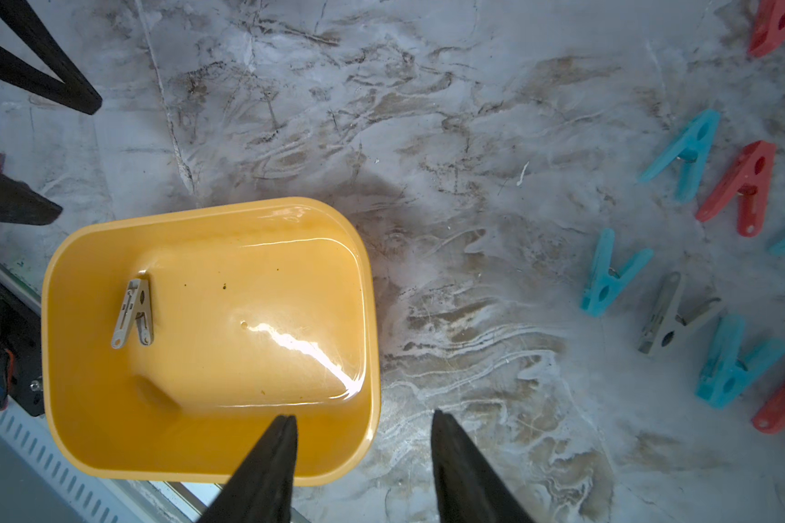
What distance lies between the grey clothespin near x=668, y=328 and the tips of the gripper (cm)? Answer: 22.2 centimeters
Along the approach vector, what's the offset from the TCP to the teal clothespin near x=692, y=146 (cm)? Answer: 14.7 centimeters
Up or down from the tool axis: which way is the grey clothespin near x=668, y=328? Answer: down
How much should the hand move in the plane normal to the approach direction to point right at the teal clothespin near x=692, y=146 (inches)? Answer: 8.3 inches right, 2.3 inches up
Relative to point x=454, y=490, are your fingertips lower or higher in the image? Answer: higher
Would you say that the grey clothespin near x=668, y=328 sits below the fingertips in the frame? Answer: no
